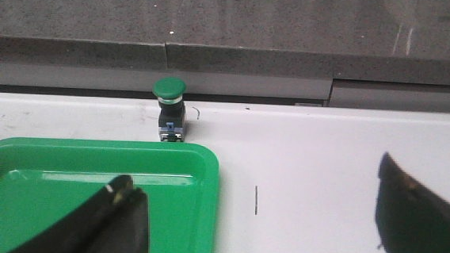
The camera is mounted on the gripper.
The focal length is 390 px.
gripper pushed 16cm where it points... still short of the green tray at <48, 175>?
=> Yep
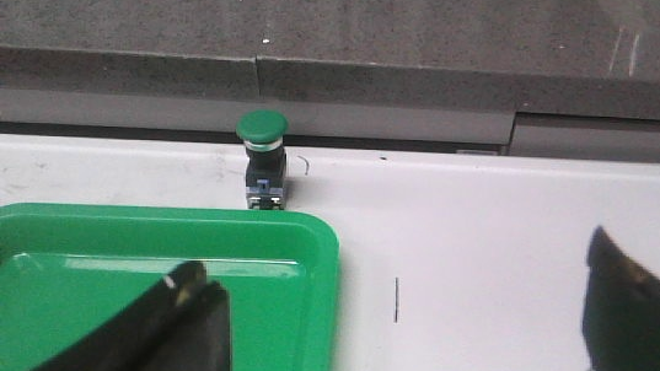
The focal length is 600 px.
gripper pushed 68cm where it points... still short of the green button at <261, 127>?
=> Nope
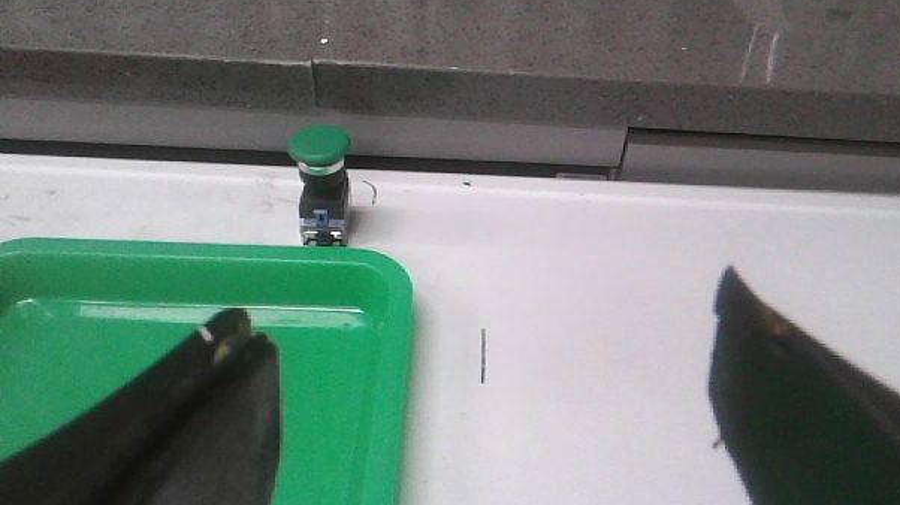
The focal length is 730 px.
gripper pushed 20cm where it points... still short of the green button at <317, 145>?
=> Yep
